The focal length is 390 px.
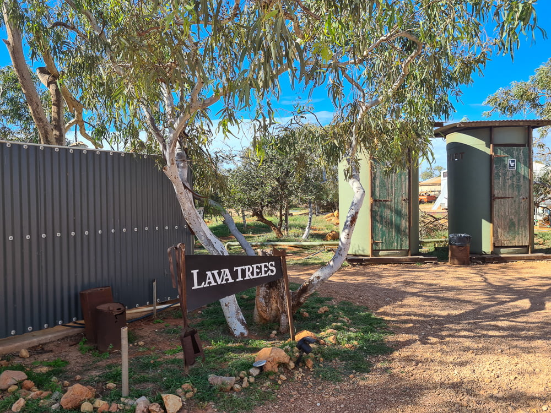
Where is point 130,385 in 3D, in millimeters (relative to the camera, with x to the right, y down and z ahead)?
(-1250, 1545, 3398)

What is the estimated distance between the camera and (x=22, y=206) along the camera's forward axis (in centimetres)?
437

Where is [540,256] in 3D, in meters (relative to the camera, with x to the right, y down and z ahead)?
(6.94, 1.32, 10.35)

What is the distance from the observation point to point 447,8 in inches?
237

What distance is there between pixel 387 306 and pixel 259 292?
7.40 ft

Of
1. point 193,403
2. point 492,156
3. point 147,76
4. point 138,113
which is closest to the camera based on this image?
point 193,403

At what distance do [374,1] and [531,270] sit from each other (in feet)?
25.0

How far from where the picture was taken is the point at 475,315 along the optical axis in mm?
5680

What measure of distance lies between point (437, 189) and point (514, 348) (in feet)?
170

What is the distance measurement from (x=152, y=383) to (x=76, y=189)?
261 centimetres

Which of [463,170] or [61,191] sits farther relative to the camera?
[463,170]

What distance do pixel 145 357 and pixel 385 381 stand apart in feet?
7.99

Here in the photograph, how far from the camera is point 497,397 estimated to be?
3.39 m

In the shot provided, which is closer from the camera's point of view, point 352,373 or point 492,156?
point 352,373

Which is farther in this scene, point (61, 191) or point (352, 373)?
point (61, 191)

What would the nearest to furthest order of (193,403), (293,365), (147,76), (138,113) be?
(193,403)
(293,365)
(147,76)
(138,113)

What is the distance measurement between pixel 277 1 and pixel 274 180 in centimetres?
1152

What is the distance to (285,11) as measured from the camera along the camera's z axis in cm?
468

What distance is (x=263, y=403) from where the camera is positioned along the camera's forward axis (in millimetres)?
3227

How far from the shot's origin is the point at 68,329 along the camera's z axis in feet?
15.9

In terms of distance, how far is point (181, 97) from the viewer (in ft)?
17.9

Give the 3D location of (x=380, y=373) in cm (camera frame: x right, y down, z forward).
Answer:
(103, 163, 386)

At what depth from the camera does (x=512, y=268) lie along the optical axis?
948 cm
